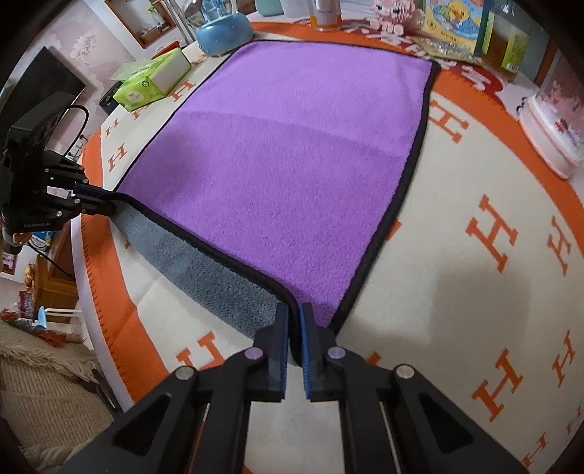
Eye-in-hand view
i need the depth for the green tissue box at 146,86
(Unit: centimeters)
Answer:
22.9
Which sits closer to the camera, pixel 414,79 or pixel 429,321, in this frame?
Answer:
pixel 429,321
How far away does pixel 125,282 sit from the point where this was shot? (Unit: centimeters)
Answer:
18.1
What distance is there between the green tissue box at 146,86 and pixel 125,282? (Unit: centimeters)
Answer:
31.3
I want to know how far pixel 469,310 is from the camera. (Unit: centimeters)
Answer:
11.2
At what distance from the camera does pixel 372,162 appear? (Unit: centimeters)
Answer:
14.9
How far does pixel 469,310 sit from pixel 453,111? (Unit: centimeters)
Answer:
18.9
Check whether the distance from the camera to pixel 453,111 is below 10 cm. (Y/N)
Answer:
N.
